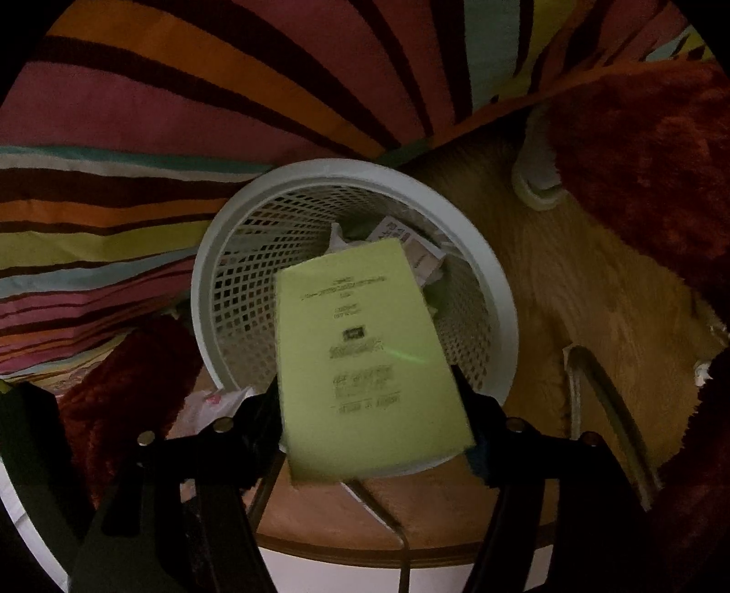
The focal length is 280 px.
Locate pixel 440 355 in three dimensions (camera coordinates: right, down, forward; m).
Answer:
(0.023, 0.019, 0.089)

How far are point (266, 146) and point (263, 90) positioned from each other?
0.044 m

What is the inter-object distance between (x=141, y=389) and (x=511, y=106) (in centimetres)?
50.3

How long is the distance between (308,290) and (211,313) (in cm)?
15.9

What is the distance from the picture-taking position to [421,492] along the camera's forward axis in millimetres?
511

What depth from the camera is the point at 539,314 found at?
0.363m

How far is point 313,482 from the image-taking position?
0.246 feet

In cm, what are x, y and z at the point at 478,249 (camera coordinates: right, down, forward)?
(5.7, -2.6, 13.8)

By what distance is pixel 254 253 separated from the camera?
235mm

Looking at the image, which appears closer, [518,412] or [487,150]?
[487,150]

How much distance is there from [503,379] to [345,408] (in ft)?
0.397

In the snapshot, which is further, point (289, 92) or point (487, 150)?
point (487, 150)

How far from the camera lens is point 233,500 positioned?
45 millimetres

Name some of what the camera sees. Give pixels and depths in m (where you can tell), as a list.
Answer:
- blurred lime-green carton [365, 346]: 0.093 m
- curved metal rod [612, 402]

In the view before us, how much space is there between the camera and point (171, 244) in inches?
6.45

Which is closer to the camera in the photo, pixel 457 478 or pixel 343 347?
pixel 343 347

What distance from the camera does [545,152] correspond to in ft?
0.715

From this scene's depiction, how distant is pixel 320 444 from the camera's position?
7.8 centimetres
